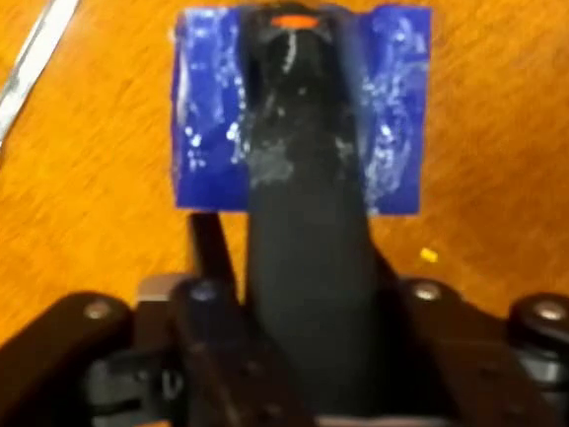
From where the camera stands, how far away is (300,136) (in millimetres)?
147

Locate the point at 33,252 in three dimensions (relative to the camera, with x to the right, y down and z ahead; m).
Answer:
(-0.116, 0.019, 0.323)

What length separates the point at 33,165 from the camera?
30.9cm

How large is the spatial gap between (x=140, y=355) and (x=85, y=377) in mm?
12

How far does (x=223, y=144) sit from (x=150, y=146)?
150 mm

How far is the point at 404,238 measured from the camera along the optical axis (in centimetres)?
30.1

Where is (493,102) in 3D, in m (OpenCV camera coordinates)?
(0.075, -0.041, 0.283)

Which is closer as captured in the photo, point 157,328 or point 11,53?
point 157,328

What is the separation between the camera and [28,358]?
0.337 ft

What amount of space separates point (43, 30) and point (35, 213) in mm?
84

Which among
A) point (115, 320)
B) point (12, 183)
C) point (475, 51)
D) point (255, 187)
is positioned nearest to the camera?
point (115, 320)

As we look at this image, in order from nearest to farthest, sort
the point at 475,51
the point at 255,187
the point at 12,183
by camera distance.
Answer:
the point at 255,187
the point at 475,51
the point at 12,183

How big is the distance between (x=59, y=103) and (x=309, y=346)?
20.8cm

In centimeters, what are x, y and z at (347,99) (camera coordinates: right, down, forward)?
(1.3, -2.4, 15.4)

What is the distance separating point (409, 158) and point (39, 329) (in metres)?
0.088

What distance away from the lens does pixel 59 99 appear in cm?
29.8

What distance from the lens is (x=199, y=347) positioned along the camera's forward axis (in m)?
0.105

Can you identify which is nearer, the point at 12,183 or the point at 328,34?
the point at 328,34

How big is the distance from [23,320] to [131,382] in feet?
0.795

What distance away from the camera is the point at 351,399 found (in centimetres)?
12.8

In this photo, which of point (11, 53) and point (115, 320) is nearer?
point (115, 320)

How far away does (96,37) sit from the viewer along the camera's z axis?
28.8 cm

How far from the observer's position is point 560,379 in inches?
5.03
